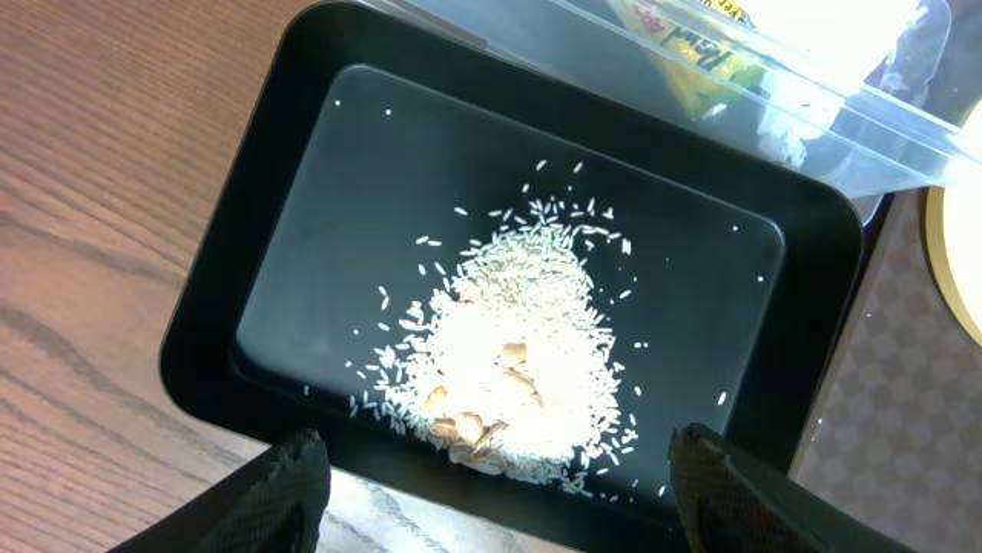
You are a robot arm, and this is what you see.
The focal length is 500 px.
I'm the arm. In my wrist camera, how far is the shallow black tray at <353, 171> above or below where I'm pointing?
0.011 metres up
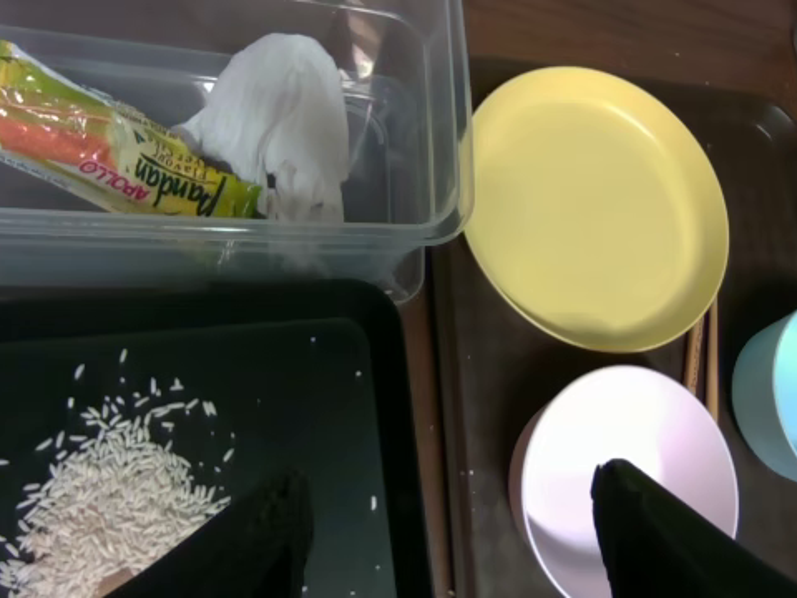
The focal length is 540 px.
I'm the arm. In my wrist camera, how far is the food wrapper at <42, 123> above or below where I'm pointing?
0.038 metres up
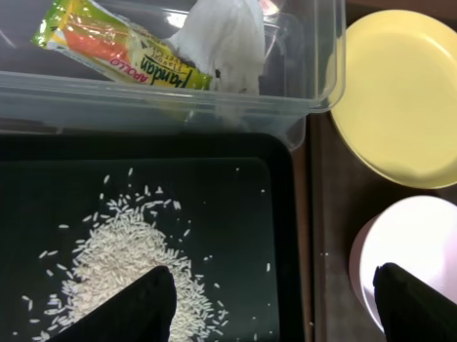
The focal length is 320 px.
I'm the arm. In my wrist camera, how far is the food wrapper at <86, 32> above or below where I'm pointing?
0.061 metres up
